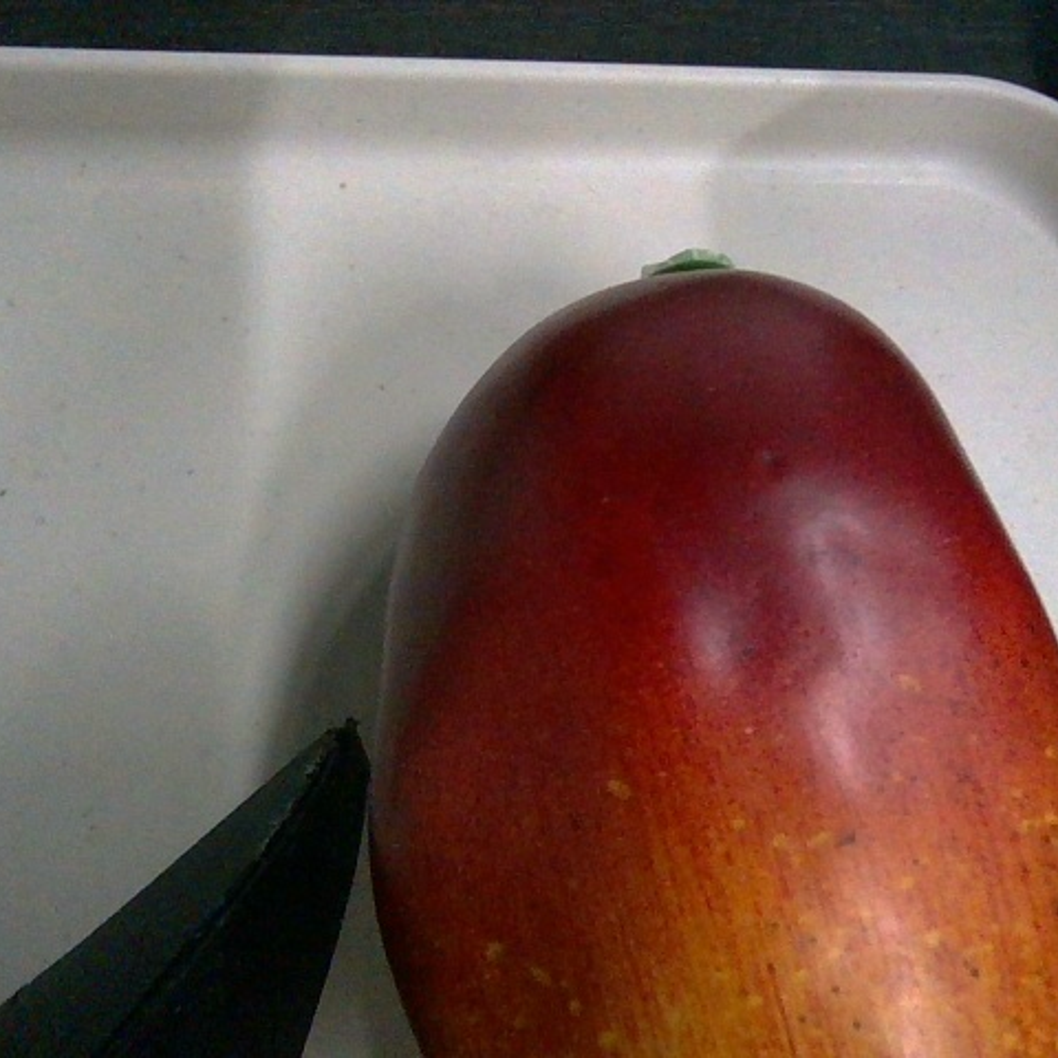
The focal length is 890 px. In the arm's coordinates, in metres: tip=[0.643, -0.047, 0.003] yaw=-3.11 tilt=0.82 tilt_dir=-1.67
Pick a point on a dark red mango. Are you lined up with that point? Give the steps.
Dark red mango: at (754, 706)
Going straight down, the gripper lands at: (722, 748)
Offset right in the image: about -0.005 m (as if seen from straight overhead; perspective puts the point's pixel right of the landing spot)
Offset up in the image: about 0.001 m
Image right, in the arm's axes = (cos(yaw), sin(yaw)) = (cos(-3.11), sin(-3.11)) = (-1.000, -0.032)
Image up, in the arm's axes = (-sin(yaw), cos(yaw)) = (0.032, -1.000)
Move = offset right * image right + offset up * image up = -0.005 * (-1.000, -0.032) + 0.001 * (0.032, -1.000) = (0.005, -0.001) m
New position = tip + move = (0.643, -0.047) + (0.005, -0.001) = (0.648, -0.048) m
Distance to move = sqrt(0.005^2 + (-0.001)^2) = 0.005 m
Lined up (within 0.02 m)? 0.005 < 0.02, so yes
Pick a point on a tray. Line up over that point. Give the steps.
Tray: at (139, 331)
Going straight down, the gripper lands at: (722, 748)
Offset right in the image: about -0.075 m
Offset up in the image: about 0.058 m
Image right, in the arm's axes = (cos(yaw), sin(yaw)) = (cos(-3.11), sin(-3.11)) = (-1.000, -0.032)
Image up, in the arm's axes = (-sin(yaw), cos(yaw)) = (0.032, -1.000)
Move = offset right * image right + offset up * image up = -0.075 * (-1.000, -0.032) + 0.058 * (0.032, -1.000) = (0.077, -0.056) m
New position = tip + move = (0.643, -0.047) + (0.077, -0.056) = (0.720, -0.103) m
Distance to move = sqrt(0.077^2 + (-0.056)^2) = 0.095 m
Lined up before moving (within 0.02 m)? 0.095 >= 0.02, so no
